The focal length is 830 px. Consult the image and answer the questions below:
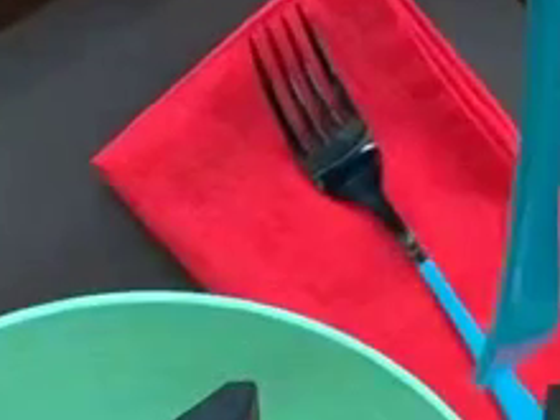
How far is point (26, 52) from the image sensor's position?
26.7 centimetres

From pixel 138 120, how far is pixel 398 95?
86mm

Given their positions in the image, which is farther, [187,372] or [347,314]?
[347,314]

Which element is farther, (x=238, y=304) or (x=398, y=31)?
(x=398, y=31)

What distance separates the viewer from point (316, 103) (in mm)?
274

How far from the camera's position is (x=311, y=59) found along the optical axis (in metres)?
0.274

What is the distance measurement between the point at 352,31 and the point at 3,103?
0.370ft

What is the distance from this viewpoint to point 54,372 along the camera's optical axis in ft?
0.797

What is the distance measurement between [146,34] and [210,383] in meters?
0.113

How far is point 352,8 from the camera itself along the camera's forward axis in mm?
275

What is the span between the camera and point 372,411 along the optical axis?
0.838 feet

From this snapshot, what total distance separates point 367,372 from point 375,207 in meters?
0.059

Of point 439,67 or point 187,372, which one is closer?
point 187,372

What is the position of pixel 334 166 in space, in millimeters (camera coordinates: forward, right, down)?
(275, 19, -14)

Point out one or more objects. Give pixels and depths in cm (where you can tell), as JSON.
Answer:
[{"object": "blue handle", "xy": [540, 151]}, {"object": "red cloth napkin", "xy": [258, 176], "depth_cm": 27.2}]

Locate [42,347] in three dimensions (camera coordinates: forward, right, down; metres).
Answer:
(0.237, -0.067, 0.039)

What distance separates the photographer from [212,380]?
0.842 feet

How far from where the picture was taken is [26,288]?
26.5 centimetres
